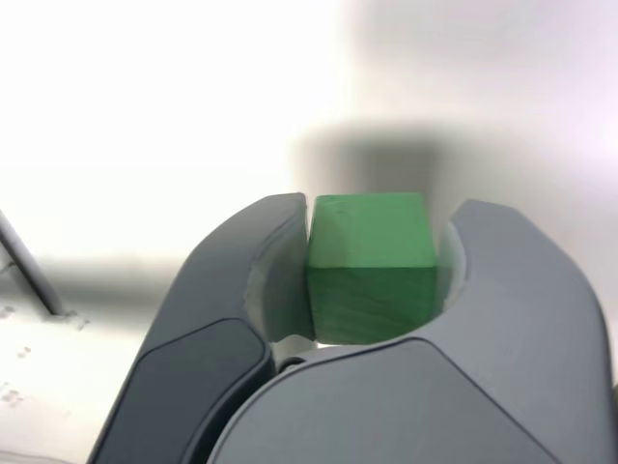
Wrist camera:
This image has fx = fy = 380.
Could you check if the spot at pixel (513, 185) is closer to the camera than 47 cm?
Yes.
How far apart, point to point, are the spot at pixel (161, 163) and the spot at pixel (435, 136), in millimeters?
Around 163 mm.
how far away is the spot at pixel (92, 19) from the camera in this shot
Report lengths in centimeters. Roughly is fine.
Around 19 cm.
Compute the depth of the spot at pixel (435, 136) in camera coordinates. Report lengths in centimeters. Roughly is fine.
Around 21 cm.
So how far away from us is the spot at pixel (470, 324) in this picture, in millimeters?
Around 64 mm.
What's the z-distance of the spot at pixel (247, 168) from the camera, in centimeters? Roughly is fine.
Around 23 cm.
